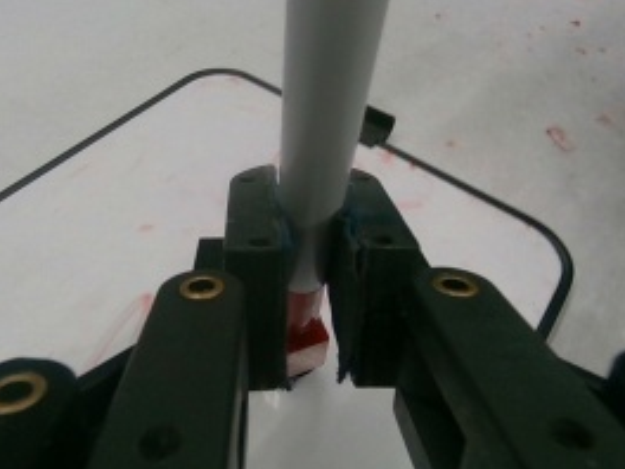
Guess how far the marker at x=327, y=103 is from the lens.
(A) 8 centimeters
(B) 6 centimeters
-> (A) 8 centimeters
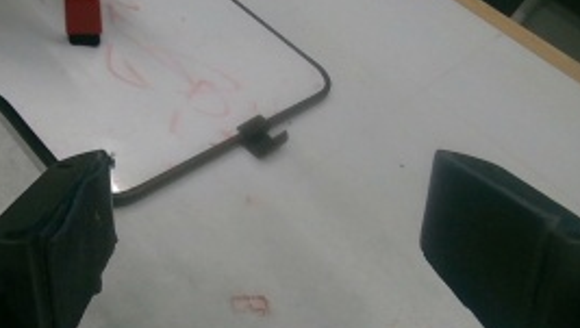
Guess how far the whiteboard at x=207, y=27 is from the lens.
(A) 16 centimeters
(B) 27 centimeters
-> (B) 27 centimeters
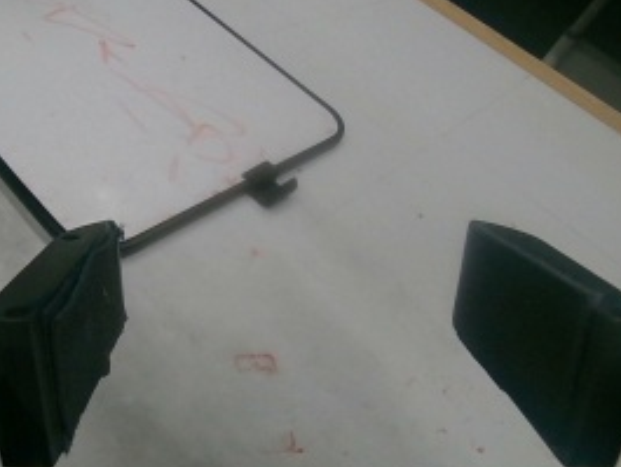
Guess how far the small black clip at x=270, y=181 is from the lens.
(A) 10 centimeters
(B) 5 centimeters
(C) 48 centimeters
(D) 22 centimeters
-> (D) 22 centimeters
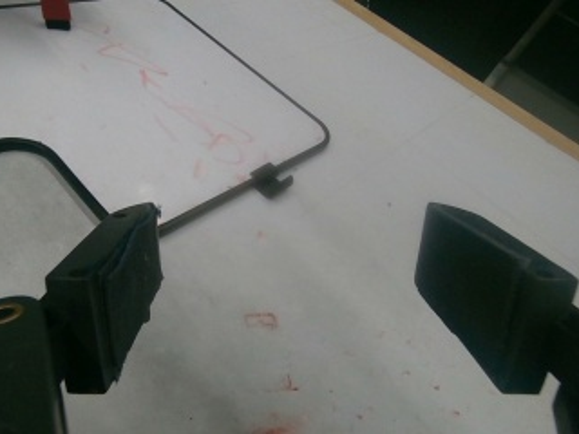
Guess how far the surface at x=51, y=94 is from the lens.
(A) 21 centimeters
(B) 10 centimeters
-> (A) 21 centimeters
